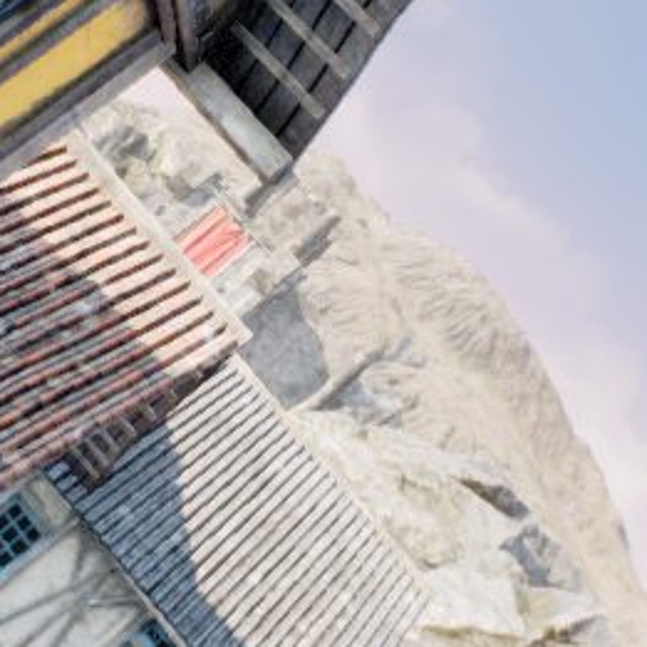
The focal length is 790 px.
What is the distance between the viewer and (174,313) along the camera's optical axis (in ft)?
27.4

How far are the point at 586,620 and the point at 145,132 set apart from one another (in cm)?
3732

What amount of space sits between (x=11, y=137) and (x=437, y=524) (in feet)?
125

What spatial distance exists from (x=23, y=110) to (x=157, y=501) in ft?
23.9

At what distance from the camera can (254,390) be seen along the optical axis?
13.2m

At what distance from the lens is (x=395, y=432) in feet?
157

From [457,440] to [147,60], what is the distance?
7731 centimetres

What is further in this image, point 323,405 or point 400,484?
point 323,405

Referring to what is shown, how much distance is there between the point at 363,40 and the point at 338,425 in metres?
41.1

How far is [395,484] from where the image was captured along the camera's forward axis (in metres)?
42.5

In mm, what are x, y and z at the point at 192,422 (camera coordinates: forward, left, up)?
(12158, 2075, -1488)

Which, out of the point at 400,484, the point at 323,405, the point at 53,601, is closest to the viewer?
the point at 53,601

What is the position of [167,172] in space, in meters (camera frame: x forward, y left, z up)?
(49.77, 10.24, 9.84)

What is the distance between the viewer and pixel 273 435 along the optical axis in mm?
12903

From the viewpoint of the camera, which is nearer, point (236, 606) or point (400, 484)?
point (236, 606)

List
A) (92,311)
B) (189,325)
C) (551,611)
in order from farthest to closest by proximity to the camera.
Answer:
(551,611) → (189,325) → (92,311)

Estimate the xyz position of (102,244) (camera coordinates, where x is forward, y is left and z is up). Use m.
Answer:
(8.32, 2.41, 0.87)

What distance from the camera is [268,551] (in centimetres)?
1166

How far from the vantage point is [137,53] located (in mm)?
5221

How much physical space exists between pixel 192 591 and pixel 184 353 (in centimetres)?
408

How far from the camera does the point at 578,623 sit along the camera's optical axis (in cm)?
3293

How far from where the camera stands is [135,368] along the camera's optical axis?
7.76 meters

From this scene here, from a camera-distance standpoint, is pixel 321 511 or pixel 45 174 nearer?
pixel 45 174
